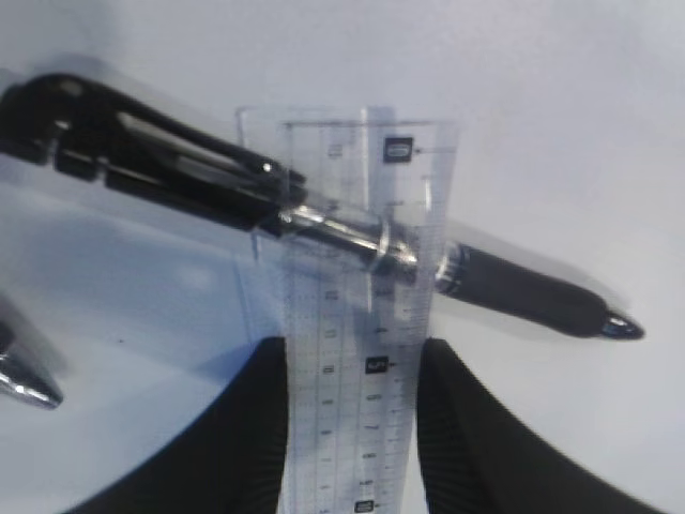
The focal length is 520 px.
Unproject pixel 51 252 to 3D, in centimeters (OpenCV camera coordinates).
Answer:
(-5.4, 0.2, 9.8)

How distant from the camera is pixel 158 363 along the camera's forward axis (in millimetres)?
113

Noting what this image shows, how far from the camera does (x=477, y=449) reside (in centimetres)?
7.6

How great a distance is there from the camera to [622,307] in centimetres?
12.8

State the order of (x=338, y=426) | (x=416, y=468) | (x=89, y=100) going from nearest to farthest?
(x=89, y=100) → (x=416, y=468) → (x=338, y=426)

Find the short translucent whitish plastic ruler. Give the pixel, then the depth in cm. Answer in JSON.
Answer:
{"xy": [348, 342], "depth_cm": 11.5}

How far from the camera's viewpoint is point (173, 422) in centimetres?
12.0

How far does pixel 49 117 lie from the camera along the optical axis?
8.0cm

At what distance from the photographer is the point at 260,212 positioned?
92 millimetres

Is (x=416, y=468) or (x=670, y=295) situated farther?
(x=670, y=295)

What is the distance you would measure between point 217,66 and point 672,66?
0.09 meters

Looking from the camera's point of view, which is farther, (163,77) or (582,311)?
(582,311)

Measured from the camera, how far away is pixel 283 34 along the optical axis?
8.8cm

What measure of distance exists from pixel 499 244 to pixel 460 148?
25 millimetres

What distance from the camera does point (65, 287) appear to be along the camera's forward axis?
0.333ft

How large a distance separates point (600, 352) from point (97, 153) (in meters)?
0.12

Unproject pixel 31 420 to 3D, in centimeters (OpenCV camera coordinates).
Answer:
(-6.7, 3.9, 11.4)
